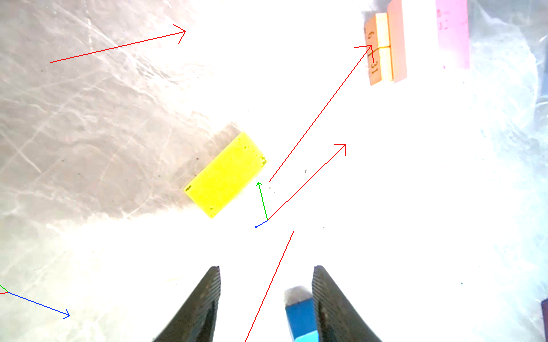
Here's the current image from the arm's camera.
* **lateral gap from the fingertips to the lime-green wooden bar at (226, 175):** Left by 29mm
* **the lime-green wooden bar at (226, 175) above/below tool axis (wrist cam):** Up by 19mm
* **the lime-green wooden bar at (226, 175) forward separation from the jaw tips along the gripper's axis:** 66mm
